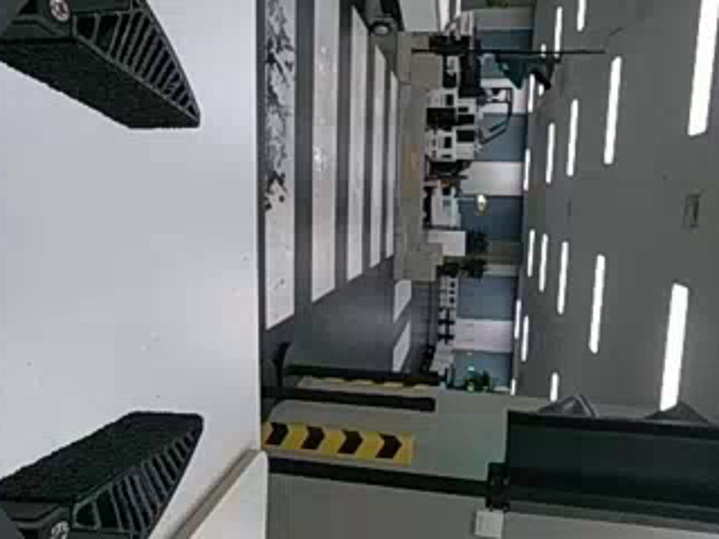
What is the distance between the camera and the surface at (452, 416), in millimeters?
2658
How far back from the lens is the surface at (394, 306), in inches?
268.0
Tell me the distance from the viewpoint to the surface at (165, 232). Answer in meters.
0.449
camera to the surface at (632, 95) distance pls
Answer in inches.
201.9
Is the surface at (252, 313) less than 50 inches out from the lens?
yep
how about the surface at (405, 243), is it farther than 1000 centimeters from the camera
nope
